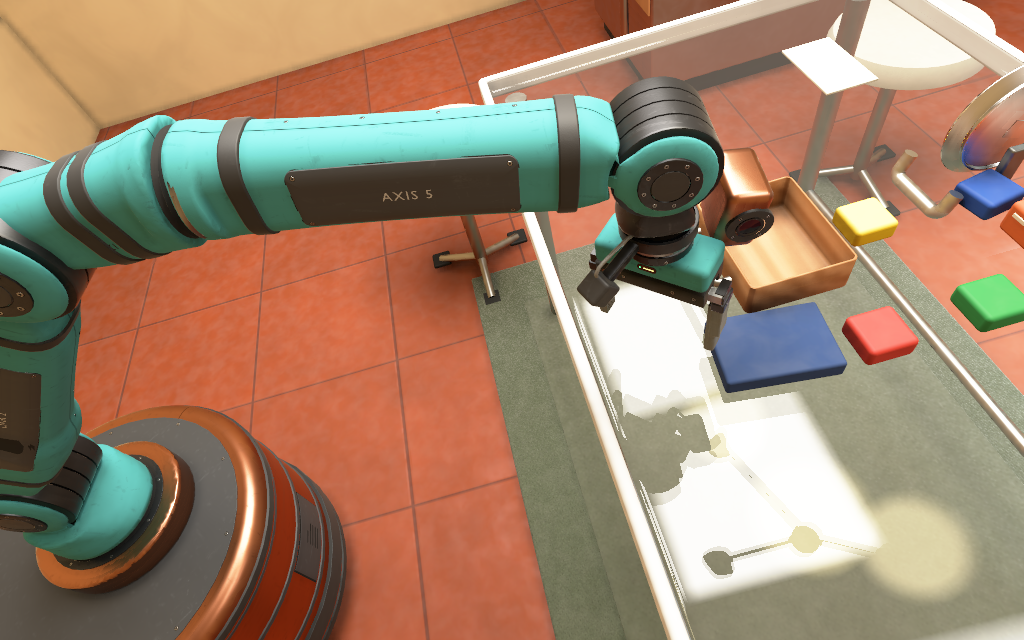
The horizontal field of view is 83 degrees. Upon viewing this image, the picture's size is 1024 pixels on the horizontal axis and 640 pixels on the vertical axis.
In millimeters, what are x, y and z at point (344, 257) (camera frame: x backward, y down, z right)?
(-2012, -219, -587)

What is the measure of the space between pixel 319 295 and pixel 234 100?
1.539 m

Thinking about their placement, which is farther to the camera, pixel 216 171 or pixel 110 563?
pixel 110 563

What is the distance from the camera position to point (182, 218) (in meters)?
0.427

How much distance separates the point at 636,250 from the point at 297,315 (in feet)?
5.290

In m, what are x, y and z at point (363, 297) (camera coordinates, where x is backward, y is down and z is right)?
(-1.880, -0.074, -0.486)

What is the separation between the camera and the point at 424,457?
1.499m

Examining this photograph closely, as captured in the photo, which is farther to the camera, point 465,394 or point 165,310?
point 165,310

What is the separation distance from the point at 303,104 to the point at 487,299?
1.604 m

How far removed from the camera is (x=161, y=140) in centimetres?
41.8

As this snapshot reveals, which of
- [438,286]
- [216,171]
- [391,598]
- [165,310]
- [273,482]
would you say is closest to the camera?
[216,171]

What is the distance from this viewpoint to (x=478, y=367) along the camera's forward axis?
163.4cm

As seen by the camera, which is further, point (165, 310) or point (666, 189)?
point (165, 310)

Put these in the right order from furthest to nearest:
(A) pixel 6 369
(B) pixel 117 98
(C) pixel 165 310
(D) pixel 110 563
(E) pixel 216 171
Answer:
1. (B) pixel 117 98
2. (C) pixel 165 310
3. (D) pixel 110 563
4. (A) pixel 6 369
5. (E) pixel 216 171

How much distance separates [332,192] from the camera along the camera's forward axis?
1.402ft

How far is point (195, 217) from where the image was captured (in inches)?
16.83

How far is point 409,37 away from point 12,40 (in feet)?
5.632

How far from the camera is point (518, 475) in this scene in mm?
1408

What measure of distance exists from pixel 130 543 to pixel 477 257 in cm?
114.7

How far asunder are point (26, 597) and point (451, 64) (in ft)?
7.912

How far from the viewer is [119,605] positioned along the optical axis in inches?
37.60

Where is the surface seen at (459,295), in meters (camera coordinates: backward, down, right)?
(-1.808, -0.077, -0.165)

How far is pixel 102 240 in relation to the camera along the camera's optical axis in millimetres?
453
